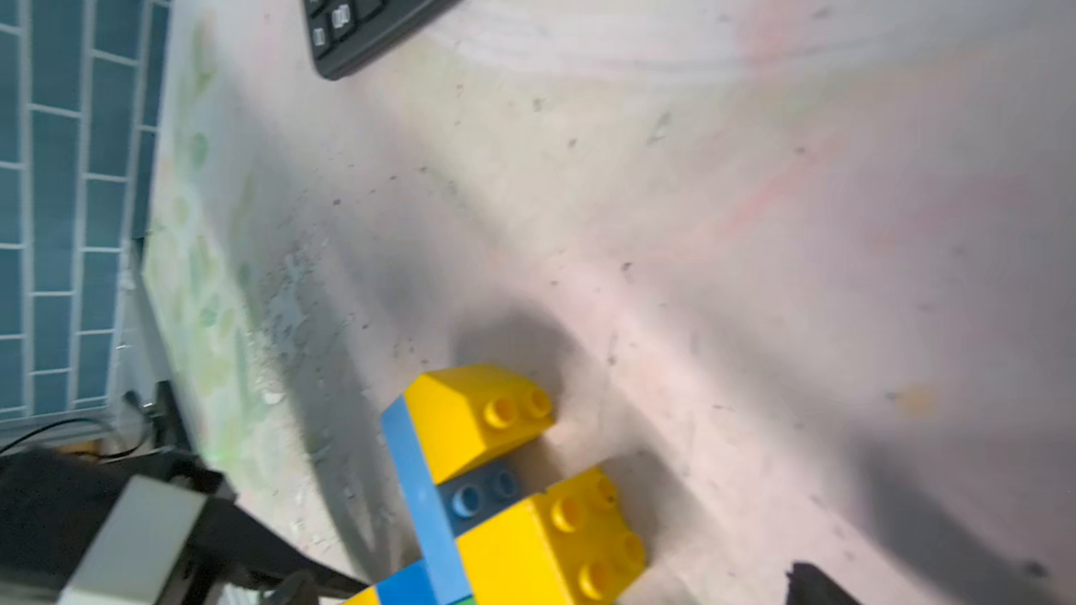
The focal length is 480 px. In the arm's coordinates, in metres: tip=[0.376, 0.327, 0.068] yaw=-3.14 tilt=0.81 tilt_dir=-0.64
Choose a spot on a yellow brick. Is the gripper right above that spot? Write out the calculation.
Yellow brick: pixel (554, 556)
Spot straight below the gripper: (667, 507)
Error right in the image: about -0.014 m
Error up in the image: about -0.005 m
Image right, in the arm's axes = (cos(yaw), sin(yaw)) = (cos(-3.14), sin(-3.14)) = (-1.000, -0.002)
Image up, in the arm's axes = (-sin(yaw), cos(yaw)) = (0.002, -1.000)
Move = error right * image right + error up * image up = -0.014 * (-1.000, -0.002) + (-0.005) * (0.002, -1.000) = (0.014, 0.005) m
New position = tip + move = (0.376, 0.327) + (0.014, 0.005) = (0.390, 0.332) m
Length of the move = sqrt(0.014^2 + 0.005^2) = 0.015 m
Lined up (within 0.02 m)? 0.015 < 0.02, so yes
